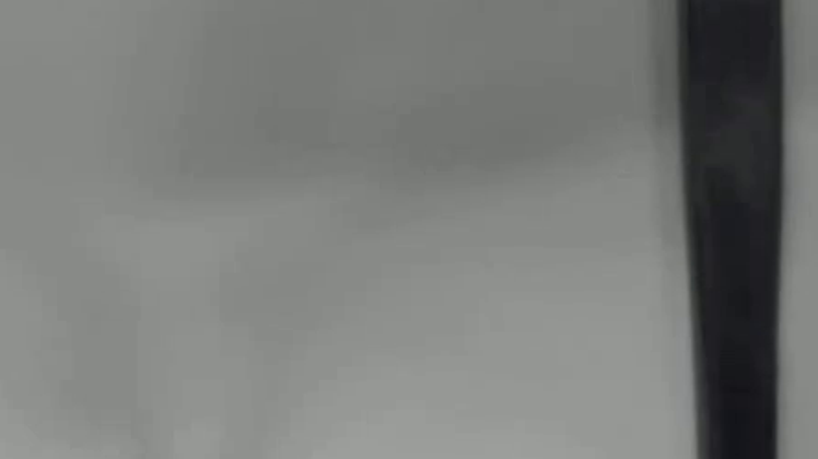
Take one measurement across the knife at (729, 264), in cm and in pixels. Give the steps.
Real size ≈ 1.2 cm
Opposite edges: (687, 265), (779, 264)
Size in the image = √((779 - 687)² + (265 - 264)²) = 92 px
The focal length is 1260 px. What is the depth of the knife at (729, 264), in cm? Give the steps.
Distance from the camera = focal length × real size / size in the image = 1260 × 1.2 / 92 = 16.4 cm
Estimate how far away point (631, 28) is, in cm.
15.4
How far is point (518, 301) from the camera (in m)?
0.16
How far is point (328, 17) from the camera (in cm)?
15.5
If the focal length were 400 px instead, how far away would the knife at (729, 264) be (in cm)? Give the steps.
Distance from the camera = focal length × real size / size in the image = 400 × 1.2 / 92 = 5.2 cm
